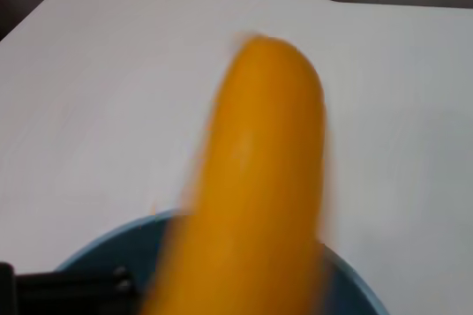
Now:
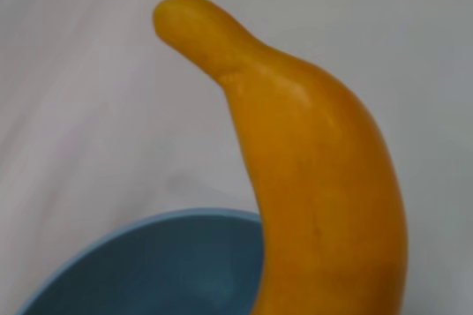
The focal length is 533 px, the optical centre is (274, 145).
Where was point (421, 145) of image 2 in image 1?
out of view
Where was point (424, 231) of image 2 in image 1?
out of view
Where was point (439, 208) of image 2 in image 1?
out of view
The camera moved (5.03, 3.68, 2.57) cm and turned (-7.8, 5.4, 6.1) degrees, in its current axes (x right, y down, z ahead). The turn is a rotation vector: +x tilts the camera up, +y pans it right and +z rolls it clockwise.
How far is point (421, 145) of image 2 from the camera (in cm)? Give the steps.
Same point in image 1: out of view, so can't triangulate
Estimated depth ~ 28.8 cm
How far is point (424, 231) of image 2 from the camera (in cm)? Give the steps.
Same point in image 1: out of view, so can't triangulate
Estimated depth ~ 26.6 cm
